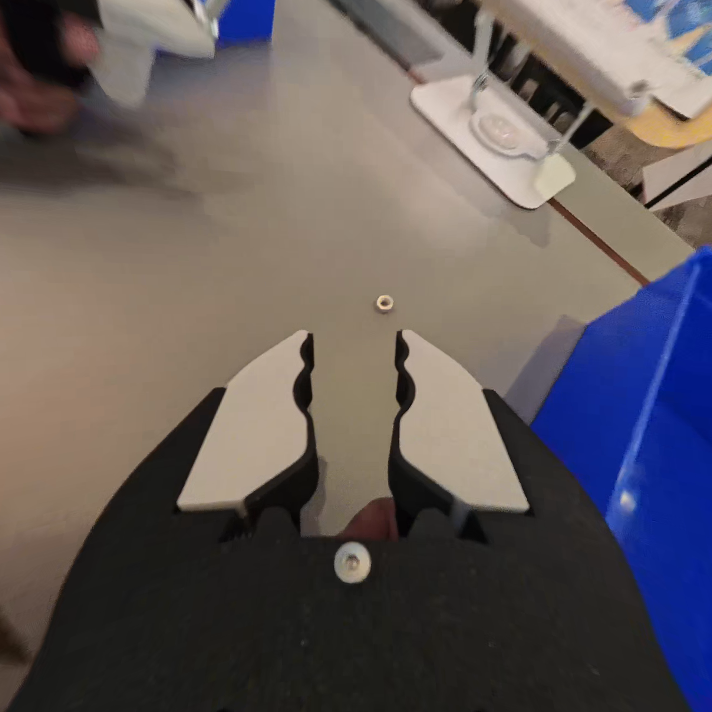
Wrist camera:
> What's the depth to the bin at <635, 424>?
Roughly 6in.
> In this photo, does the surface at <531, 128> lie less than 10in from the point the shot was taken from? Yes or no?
No.
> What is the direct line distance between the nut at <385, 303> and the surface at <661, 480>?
Roughly 11in.
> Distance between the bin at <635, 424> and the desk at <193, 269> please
Roughly 11in.
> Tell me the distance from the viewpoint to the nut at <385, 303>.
Roughly 10in.
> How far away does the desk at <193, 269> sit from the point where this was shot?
Roughly 9in.
